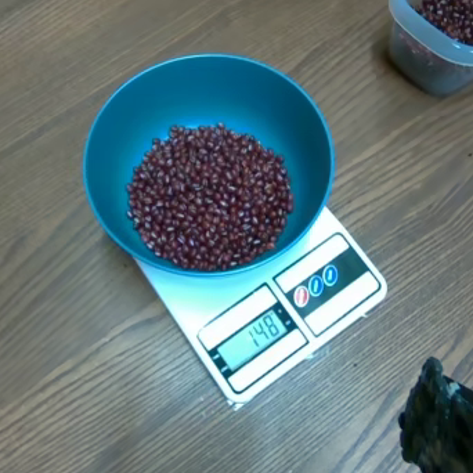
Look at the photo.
[request] If I want the fingers aimed exactly at the blue bowl at [203, 89], how do I shift them without going forward?
[reply] right: 2 mm, up: 19 mm
[request] Is the white scale at [259, 316] positioned to the left or right of the gripper in this frame?
[1] left [2] right
[reply] 2
[request] Approach-axis distance from fingertips to the blue bowl at [203, 89], please.
[1] 294 mm [2] 518 mm
[reply] 1
